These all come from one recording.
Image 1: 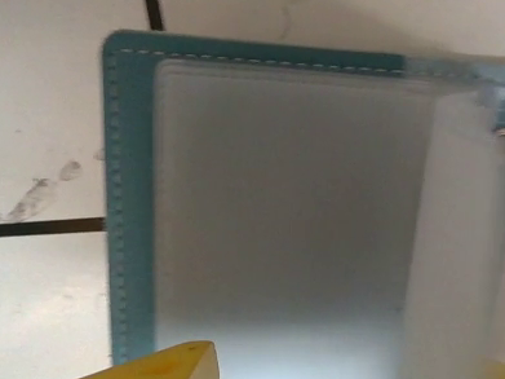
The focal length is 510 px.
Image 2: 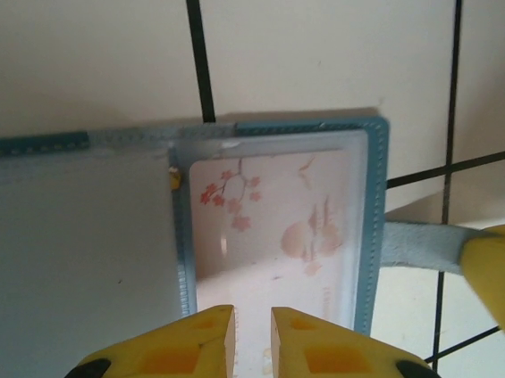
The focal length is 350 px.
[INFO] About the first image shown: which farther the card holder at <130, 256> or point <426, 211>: The card holder at <130, 256>.
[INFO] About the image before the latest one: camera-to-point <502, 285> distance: 99 mm.
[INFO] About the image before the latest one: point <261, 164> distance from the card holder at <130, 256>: 43 mm.
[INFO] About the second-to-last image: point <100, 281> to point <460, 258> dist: 95 mm.
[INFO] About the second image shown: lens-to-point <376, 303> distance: 153 mm.
